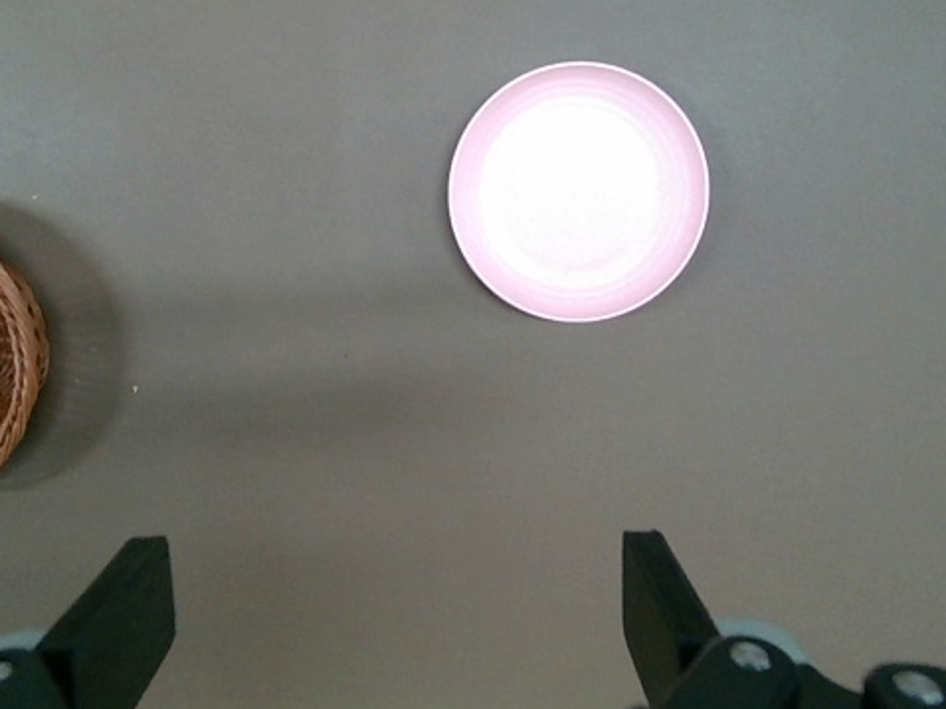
- Does the pink plate surpass 10 cm in width?
- yes
- Let me know the depth of the pink plate.
- Close to 59.5 cm.
- Tell me how far into the scene the basket sits, measured from the camera.
- It's 56.8 cm away.
